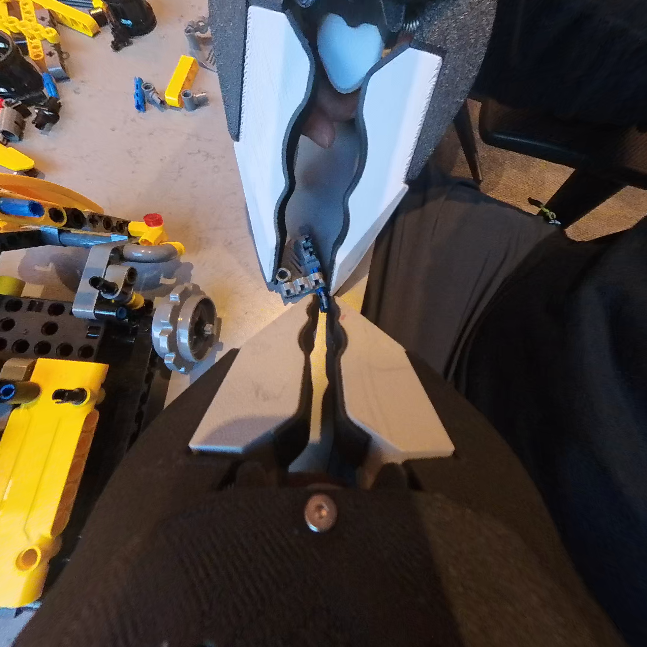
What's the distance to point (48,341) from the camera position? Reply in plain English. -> It's 4.2in away.
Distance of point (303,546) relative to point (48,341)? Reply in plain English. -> About 5.0in.
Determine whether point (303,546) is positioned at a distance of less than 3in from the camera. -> yes
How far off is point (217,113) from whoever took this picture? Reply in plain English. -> Around 7.1in.
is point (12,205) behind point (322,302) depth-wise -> no
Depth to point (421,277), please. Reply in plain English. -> The depth is 10.3in.
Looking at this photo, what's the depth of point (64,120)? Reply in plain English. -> Somewhere near 6.7in.
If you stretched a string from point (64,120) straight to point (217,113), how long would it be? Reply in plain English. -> Roughly 3.6in in a straight line.
